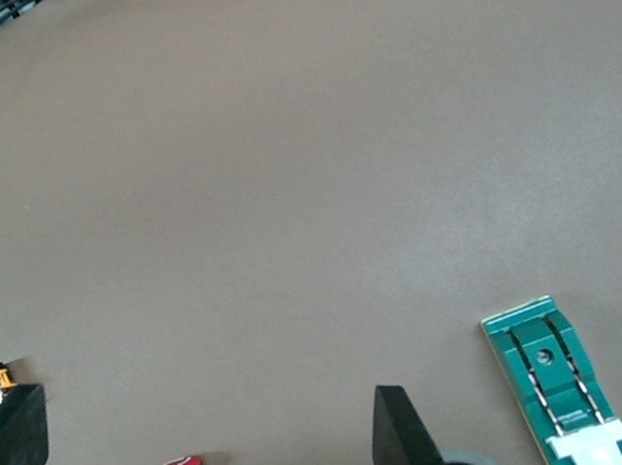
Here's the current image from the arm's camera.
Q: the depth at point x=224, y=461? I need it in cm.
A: 40.6 cm
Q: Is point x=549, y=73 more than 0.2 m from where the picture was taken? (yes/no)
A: yes
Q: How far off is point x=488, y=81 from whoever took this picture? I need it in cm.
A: 40.7 cm
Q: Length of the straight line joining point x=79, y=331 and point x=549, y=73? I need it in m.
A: 0.400 m
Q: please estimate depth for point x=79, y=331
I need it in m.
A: 0.446 m
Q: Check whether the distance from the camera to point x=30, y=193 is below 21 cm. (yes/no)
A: no
